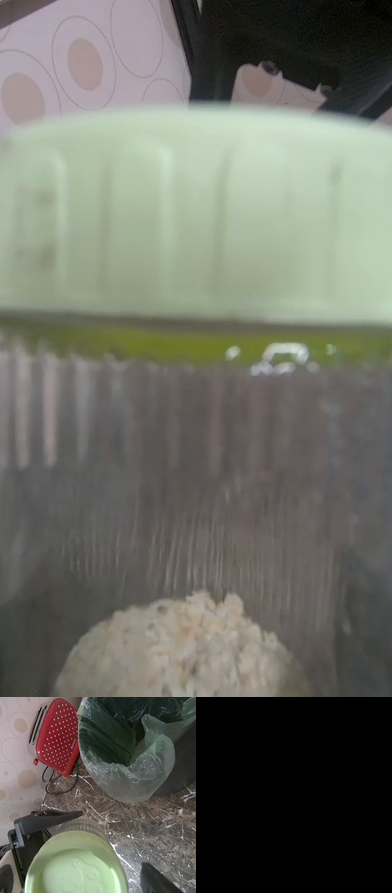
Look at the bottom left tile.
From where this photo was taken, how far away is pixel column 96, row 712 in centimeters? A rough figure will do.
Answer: 27cm.
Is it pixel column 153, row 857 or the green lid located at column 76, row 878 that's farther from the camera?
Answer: Pixel column 153, row 857.
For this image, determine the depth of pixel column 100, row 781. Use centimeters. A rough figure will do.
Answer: 23cm.
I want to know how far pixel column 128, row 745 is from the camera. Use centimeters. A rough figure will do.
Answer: 38cm.
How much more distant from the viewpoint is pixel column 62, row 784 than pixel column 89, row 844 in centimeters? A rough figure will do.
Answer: 55cm.
